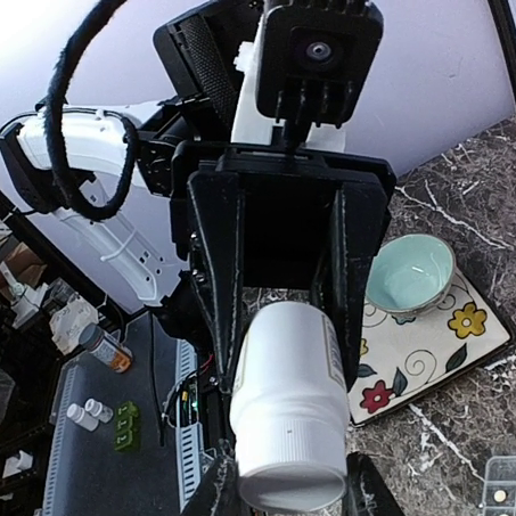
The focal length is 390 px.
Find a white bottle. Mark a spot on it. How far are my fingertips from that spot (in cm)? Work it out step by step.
Where the fingertips would meet: pixel (291, 472), depth ≈ 9.4 cm
White bottle: pixel (289, 409), depth ≈ 9.1 cm
Forward = object depth − fingertip depth = 9.1 − 9.4 = -0.3 cm
Right of the fingertips ≈ 0.0 cm
Down from the fingertips ≈ -1.9 cm
Total distance = √(forward² + right² + down²) = √((-0.3)² + 0.0² + (-1.9)²) = 1.9 cm
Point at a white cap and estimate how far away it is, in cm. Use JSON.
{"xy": [292, 461], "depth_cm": 8.0}
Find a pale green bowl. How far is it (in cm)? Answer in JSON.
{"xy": [412, 268], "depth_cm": 47.9}
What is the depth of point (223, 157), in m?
0.157
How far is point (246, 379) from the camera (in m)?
0.102
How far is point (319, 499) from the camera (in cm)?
8.7
